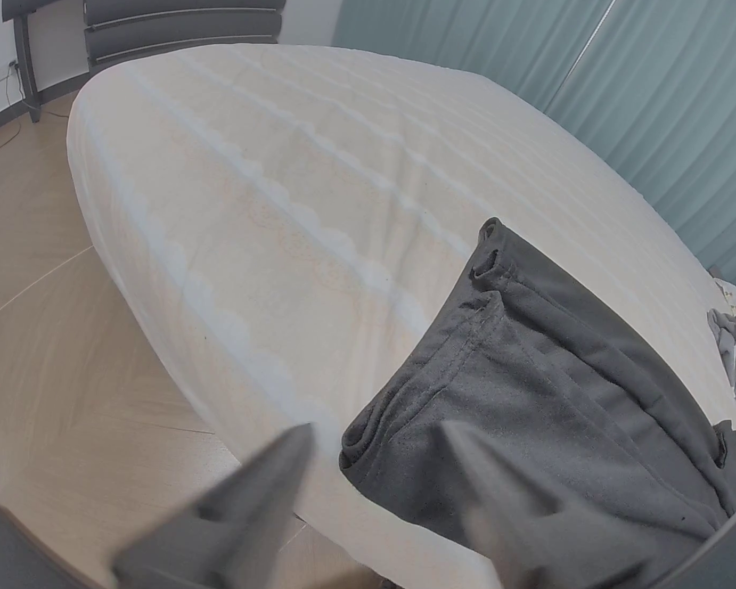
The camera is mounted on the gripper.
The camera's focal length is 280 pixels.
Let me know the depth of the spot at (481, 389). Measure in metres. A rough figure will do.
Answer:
Estimated at 0.14 metres.
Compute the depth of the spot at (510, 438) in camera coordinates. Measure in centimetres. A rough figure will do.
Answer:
Somewhere near 13 centimetres.
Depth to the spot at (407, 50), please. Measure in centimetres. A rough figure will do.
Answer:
Maybe 144 centimetres.
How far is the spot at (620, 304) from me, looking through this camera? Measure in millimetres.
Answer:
Estimated at 228 millimetres.
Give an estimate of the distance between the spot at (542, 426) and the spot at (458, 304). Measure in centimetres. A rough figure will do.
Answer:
9 centimetres or so.
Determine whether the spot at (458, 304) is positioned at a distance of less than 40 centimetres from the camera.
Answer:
Yes
